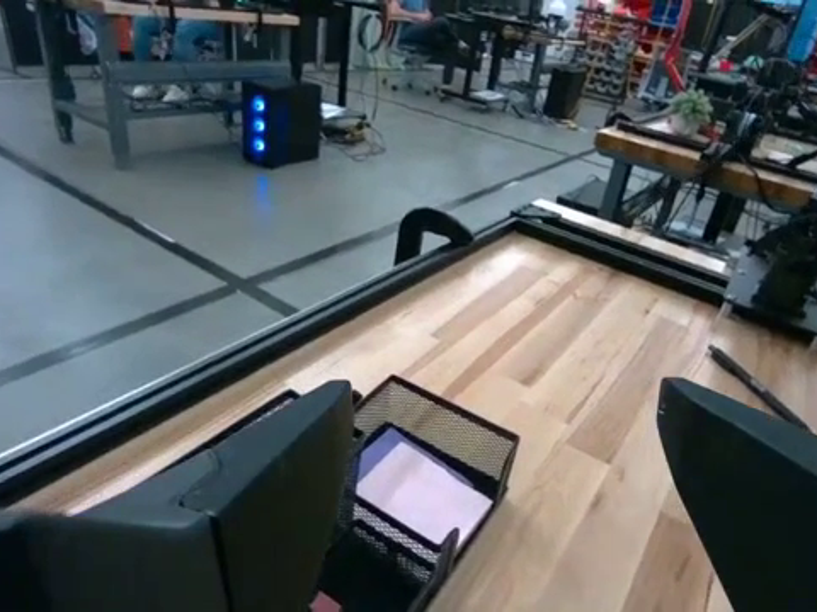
Quick one: gripper-relative move to the organizer located at <387, 568>, all three components? [cm] Round it.

5 to the left / 19 down / 15 forward

